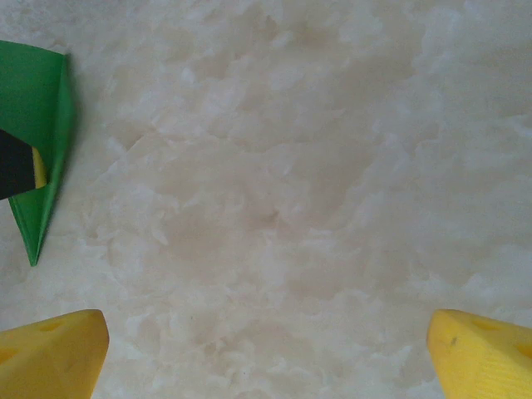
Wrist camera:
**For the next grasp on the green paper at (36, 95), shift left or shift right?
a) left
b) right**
a

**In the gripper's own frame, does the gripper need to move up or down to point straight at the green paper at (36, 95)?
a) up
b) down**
a

